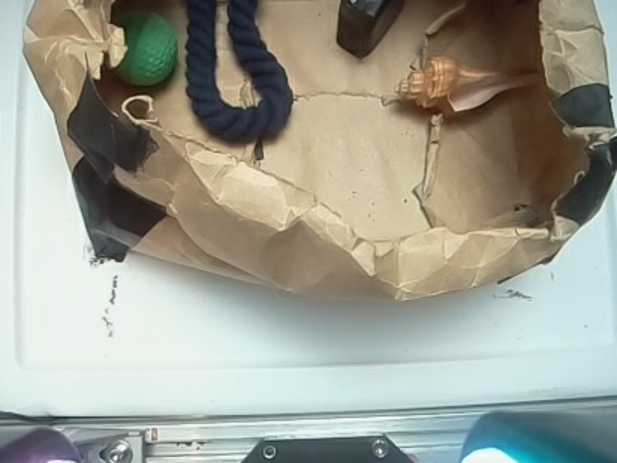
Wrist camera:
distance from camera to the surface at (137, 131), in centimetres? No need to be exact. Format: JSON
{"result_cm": 18}
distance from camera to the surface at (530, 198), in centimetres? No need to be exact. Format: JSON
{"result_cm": 29}
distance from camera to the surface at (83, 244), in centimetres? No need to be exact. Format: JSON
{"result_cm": 28}
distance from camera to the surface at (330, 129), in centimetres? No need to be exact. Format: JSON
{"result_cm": 30}
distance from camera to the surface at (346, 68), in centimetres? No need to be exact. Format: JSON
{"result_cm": 31}
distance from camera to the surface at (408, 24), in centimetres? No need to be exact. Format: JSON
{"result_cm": 32}
